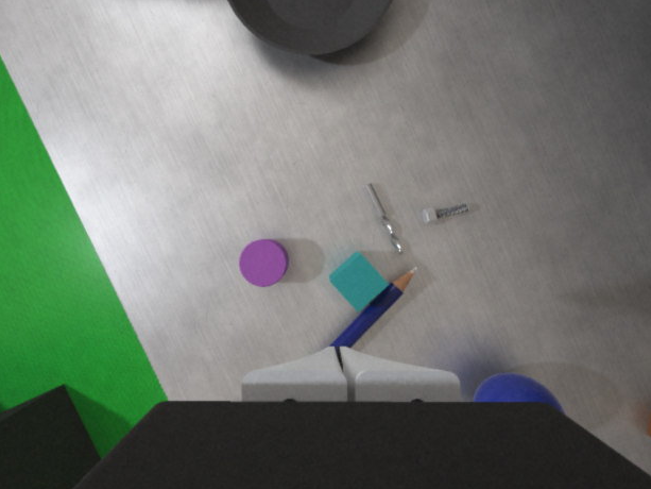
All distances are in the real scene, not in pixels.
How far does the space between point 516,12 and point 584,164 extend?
0.147m

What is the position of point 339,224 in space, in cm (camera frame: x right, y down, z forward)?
(1.3, -1.8, 29.0)

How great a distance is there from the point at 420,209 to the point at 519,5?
199 mm

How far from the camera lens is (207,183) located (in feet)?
0.938

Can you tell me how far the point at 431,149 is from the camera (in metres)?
0.289

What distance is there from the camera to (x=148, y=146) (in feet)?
0.931

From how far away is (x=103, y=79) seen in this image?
281 millimetres

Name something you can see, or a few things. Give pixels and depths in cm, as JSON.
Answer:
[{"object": "cube", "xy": [358, 281], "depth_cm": 25.8}, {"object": "cylinder", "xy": [263, 262], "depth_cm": 26.6}, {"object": "bolt", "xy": [442, 213], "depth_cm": 28.1}, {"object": "marker", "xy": [373, 312], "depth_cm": 27.9}]

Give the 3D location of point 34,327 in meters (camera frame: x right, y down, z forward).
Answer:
(-1.044, 0.299, 1.136)

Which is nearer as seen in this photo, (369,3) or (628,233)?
(369,3)

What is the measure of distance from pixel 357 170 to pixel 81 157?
24.7 cm

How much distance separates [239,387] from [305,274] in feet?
0.395

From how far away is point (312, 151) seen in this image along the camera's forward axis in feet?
0.940

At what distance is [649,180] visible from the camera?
0.962ft

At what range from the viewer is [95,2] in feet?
0.912

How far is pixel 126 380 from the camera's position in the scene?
115.0 cm
